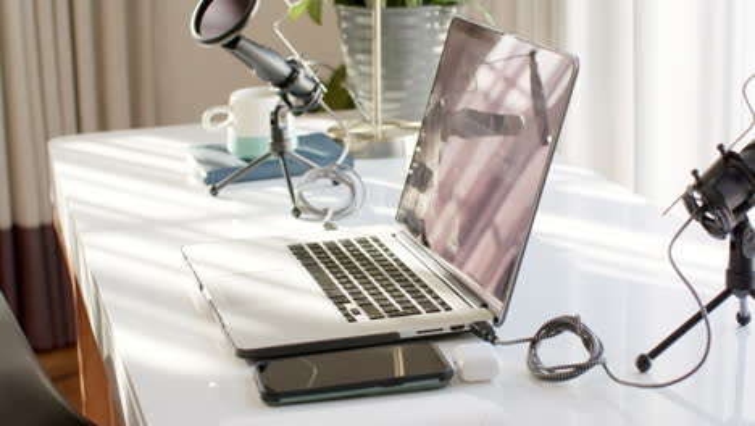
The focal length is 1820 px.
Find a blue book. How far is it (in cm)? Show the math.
Location: (228, 163)
Opposite edges: (191, 165), (350, 155)
Size in pixels = sqrt((350 - 191)^2 + (165 - 155)^2) = 159 px
Real size ≈ 19.9 cm
Depth = focal length * real size / size in pixels = 1820 * 19.9 / 159 = 227.8 cm
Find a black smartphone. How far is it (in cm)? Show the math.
Location: (354, 373)
Opposite edges: (257, 383), (449, 365)
Size in pixels = sqrt((449 - 257)^2 + (383 - 365)^2) = 193 px
Real size ≈ 16.3 cm
Depth = focal length * real size / size in pixels = 1820 * 16.3 / 193 = 153.7 cm
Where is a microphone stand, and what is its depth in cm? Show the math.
Location: (275, 150)
Opposite edges: (215, 196), (291, 110)
Size in pixels = sqrt((291 - 215)^2 + (196 - 110)^2) = 115 px
Real size ≈ 13.6 cm
Depth = focal length * real size / size in pixels = 1820 * 13.6 / 115 = 215.2 cm
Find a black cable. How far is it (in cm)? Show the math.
Location: (591, 341)
Opposite edges: (481, 338), (707, 318)
Size in pixels = sqrt((707 - 481)^2 + (338 - 318)^2) = 227 px
Real size ≈ 19.7 cm
Depth = focal length * real size / size in pixels = 1820 * 19.7 / 227 = 157.9 cm
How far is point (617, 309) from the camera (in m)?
1.709
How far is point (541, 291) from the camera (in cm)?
176.4
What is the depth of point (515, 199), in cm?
163.9
